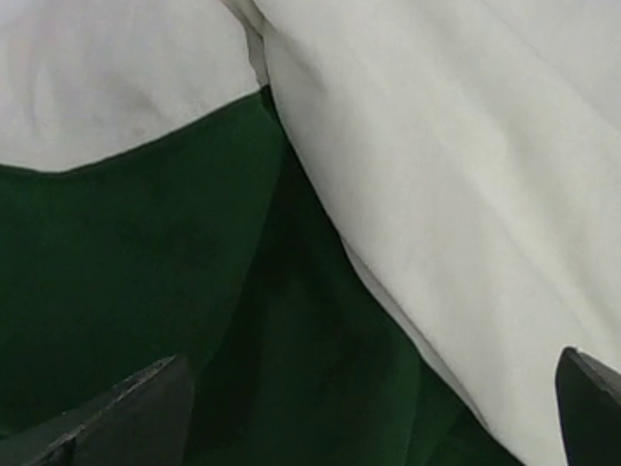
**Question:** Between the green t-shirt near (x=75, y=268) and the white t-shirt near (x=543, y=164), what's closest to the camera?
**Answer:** the green t-shirt

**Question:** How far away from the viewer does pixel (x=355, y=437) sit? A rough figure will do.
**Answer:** ~21 cm

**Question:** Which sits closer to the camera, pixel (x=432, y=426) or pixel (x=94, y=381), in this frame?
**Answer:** pixel (x=94, y=381)

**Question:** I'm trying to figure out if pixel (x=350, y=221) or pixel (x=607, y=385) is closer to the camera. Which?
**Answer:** pixel (x=607, y=385)

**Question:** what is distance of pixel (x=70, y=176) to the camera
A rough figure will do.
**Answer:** ~20 cm

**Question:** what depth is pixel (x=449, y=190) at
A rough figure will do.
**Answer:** ~23 cm

